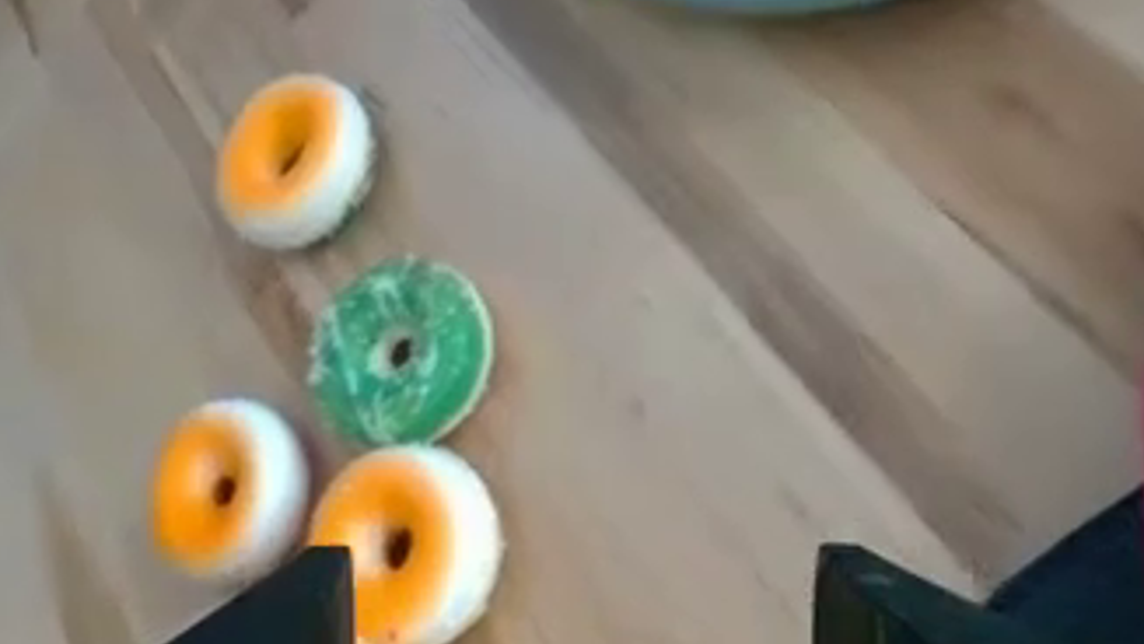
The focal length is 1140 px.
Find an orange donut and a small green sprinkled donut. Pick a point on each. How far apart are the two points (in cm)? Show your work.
Orange donut: at (404, 512), depth ≈ 26.0 cm
Small green sprinkled donut: at (404, 334), depth ≈ 28.1 cm
Gap across the image ≈ 4.2 cm
Depth gap = 28.1 − 26.0 = 2.1 cm
Total distance = √(gap across the image² + depth gap²) = √(4.2² + 2.1²) = 4.7 cm
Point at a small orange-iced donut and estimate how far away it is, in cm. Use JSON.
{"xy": [302, 134], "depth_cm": 31.9}
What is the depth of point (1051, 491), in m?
0.21
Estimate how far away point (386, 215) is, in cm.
31.3
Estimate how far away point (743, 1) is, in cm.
24.5
